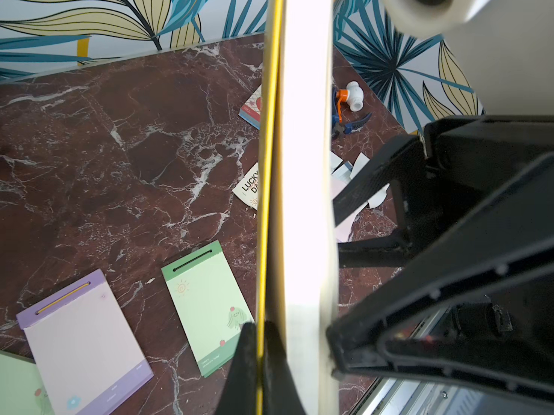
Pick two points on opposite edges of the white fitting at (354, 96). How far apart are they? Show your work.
Physical size: about 7.5 cm
Edges: (354, 81), (355, 111)
Size in pixels = sqrt((355 - 354)^2 + (111 - 81)^2) = 30 px
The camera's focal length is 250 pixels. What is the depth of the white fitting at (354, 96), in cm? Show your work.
Depth = focal length * physical size / size in pixels = 250 * 7.5 / 30 = 62.5 cm
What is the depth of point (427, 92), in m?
0.665
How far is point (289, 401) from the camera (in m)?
0.061
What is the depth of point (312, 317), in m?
0.078
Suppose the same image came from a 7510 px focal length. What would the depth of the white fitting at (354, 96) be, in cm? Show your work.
Depth = focal length * physical size / size in pixels = 7510 * 7.5 / 30 = 1877.5 cm
